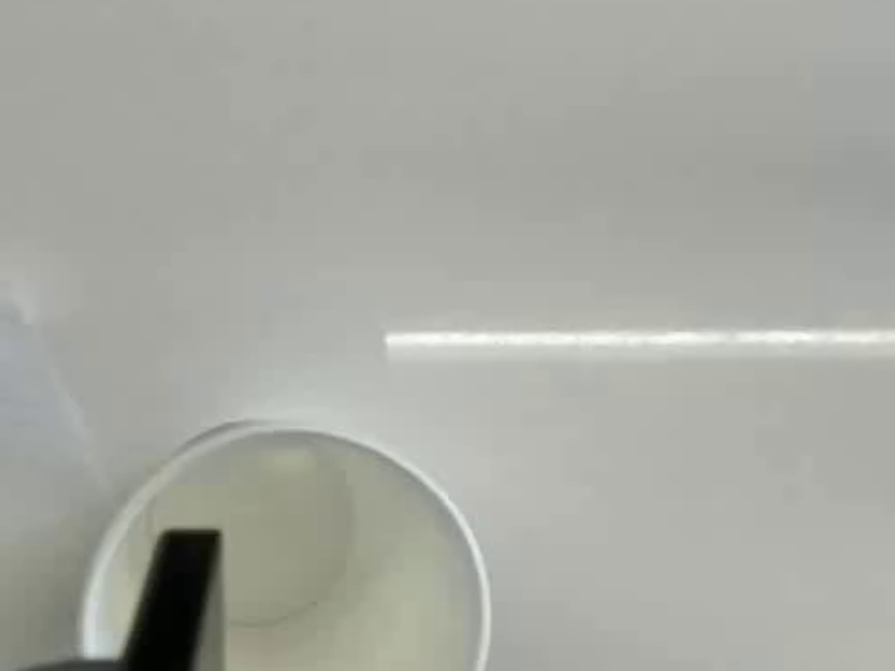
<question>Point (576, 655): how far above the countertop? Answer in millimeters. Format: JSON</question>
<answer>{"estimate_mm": 0}</answer>
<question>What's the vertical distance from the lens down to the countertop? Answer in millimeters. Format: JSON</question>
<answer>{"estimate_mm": 386}</answer>
